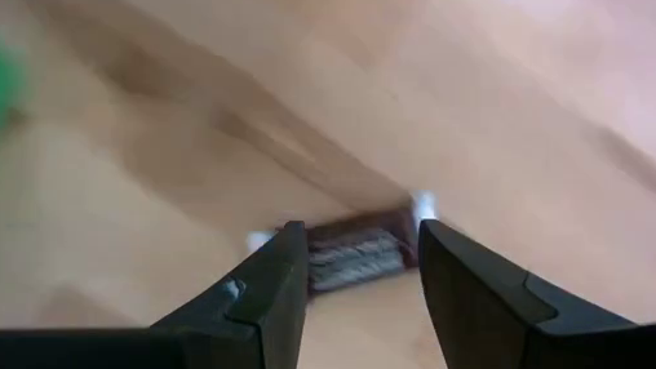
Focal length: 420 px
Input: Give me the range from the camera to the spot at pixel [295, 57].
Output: The distance between the lens and the spot at pixel [295, 57] is 17.3 cm.
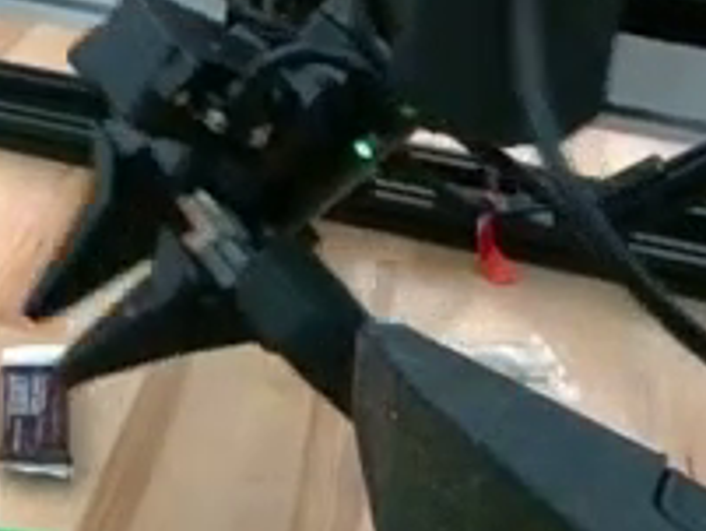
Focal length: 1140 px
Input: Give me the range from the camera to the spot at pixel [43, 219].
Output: The distance between the lens and the spot at pixel [43, 219] is 58.1 cm.
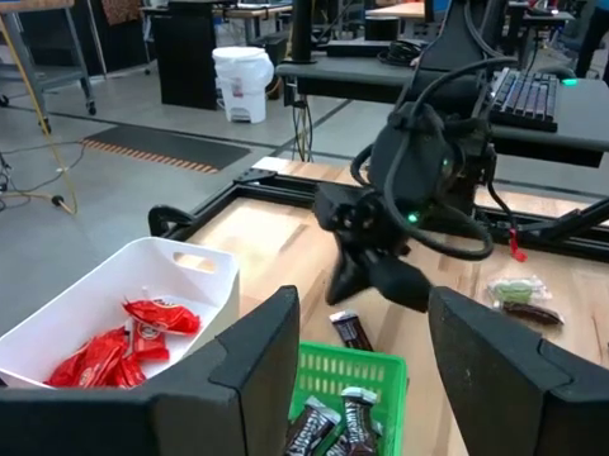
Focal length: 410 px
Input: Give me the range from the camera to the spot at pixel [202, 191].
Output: The distance between the lens and the spot at pixel [202, 191] is 281.1 cm.
